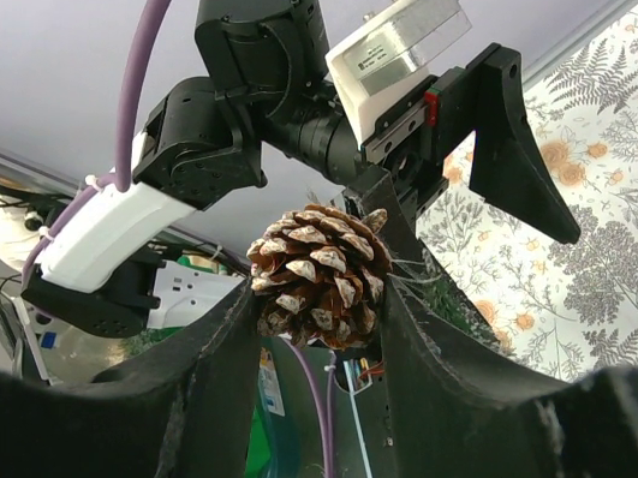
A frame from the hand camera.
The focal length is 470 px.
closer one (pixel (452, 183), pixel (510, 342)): pixel (510, 342)
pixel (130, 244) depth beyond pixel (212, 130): 9.3 centimeters
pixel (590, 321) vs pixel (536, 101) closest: pixel (590, 321)
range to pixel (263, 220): 89.5 centimeters
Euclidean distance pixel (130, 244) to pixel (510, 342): 42.2 centimeters
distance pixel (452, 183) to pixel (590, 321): 27.8 centimeters
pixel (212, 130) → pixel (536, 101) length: 51.2 centimeters
